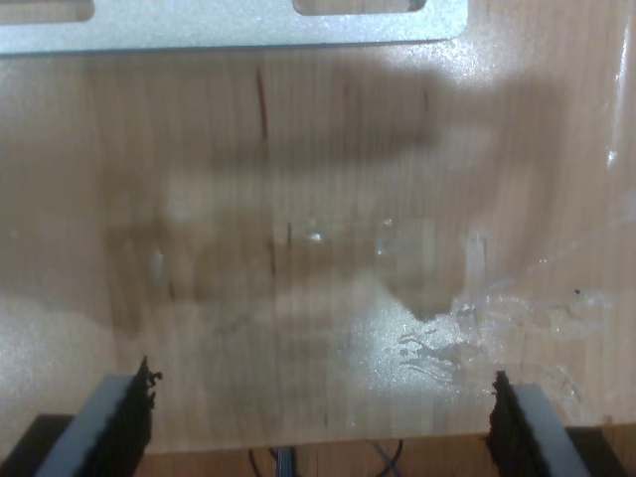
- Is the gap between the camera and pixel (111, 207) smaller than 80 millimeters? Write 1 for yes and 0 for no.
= 0
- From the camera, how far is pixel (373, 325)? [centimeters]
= 17.2
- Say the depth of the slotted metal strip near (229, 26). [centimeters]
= 14.4
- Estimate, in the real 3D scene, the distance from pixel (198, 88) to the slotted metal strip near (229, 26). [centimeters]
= 1.8
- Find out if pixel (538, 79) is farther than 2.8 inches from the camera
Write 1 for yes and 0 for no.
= 1
